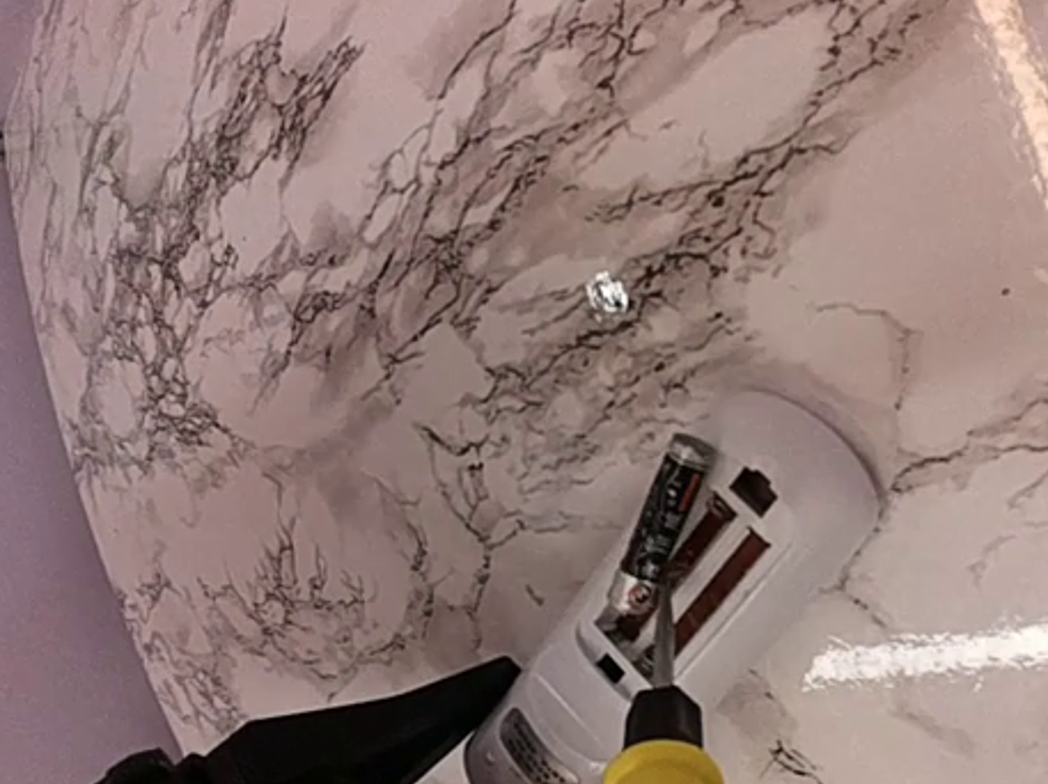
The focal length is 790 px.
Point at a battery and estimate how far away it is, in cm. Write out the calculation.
Position in the image: (675, 487)
Edges: (621, 620), (696, 438)
Apparent size = sqrt((696 - 621)^2 + (620 - 438)^2) = 197 px
Actual size: about 4.5 cm
Depth = focal length * actual size / apparent size = 790 * 4.5 / 197 = 18.0 cm
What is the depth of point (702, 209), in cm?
17.9
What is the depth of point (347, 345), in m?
0.272
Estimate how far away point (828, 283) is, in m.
0.167
